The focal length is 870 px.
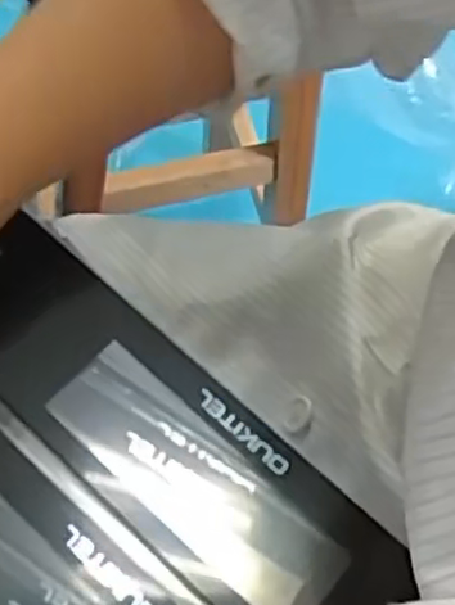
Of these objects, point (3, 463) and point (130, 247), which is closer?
point (3, 463)

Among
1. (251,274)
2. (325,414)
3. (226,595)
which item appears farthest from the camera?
(251,274)

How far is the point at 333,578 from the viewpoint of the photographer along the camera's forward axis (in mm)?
314

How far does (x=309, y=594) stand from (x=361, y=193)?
0.932 meters

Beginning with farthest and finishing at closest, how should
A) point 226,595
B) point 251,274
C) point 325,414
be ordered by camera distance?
point 251,274 > point 325,414 > point 226,595

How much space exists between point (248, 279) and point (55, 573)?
22.9 cm

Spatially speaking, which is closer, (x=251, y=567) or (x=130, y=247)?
(x=251, y=567)

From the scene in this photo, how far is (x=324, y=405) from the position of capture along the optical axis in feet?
1.410

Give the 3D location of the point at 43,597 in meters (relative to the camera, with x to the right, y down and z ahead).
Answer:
(-0.063, 0.100, 0.294)

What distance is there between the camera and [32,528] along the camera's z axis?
0.303 meters

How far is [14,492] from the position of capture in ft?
1.005

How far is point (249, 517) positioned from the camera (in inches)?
12.52

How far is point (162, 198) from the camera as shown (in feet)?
2.499

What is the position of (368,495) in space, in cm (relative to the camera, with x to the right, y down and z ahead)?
(5.9, 8.1, 37.9)

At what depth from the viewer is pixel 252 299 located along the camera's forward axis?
1.574 ft

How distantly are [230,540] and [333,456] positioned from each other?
0.350 ft

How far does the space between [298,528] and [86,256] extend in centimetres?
25.8

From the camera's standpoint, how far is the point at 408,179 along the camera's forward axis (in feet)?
3.899

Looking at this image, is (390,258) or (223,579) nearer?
(223,579)

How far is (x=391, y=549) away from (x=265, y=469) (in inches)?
2.05

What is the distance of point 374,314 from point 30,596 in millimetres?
252

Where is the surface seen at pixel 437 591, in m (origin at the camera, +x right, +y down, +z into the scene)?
(0.058, 0.081, 0.254)

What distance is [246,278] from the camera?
49.0 cm
